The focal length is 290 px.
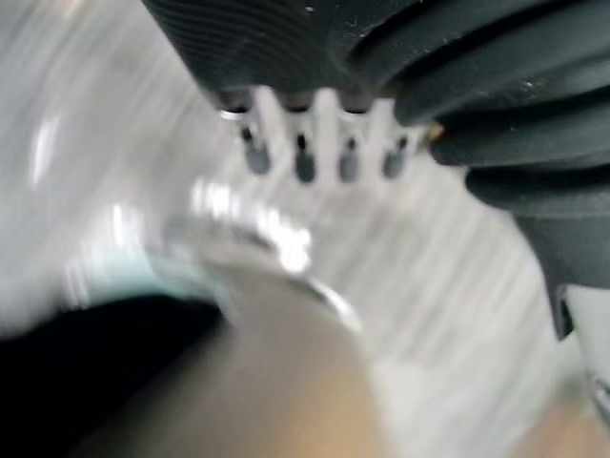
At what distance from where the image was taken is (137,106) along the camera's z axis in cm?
47.8

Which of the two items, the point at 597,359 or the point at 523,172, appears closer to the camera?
the point at 523,172

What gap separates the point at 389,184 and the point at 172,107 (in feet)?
1.448

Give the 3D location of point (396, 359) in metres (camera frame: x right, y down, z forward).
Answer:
(0.213, 0.312, 0.743)

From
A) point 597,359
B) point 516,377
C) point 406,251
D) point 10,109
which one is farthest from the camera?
point 516,377

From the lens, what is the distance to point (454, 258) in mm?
727

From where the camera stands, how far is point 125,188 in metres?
0.495

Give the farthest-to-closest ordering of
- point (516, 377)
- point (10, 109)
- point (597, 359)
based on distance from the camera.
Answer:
point (516, 377) → point (10, 109) → point (597, 359)

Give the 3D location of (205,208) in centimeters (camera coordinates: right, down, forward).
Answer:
(-20.2, -5.5, 53.5)

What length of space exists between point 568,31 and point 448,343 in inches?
34.33

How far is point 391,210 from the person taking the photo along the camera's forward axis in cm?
64.2

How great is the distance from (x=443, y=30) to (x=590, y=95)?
1.08 inches

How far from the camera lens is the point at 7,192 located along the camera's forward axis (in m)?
0.450

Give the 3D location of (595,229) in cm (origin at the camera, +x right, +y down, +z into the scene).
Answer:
(8.8, -0.3, 9.0)

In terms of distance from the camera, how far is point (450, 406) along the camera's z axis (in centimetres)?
84.5

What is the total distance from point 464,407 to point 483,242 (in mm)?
508

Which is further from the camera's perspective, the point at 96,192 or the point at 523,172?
the point at 96,192

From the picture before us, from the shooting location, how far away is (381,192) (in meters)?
0.626

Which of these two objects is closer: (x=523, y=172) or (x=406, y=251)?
(x=523, y=172)

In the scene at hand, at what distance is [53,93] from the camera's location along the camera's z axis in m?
0.447

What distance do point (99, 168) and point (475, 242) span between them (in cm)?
82.3

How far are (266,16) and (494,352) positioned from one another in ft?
3.384

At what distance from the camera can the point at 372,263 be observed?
2.154 feet
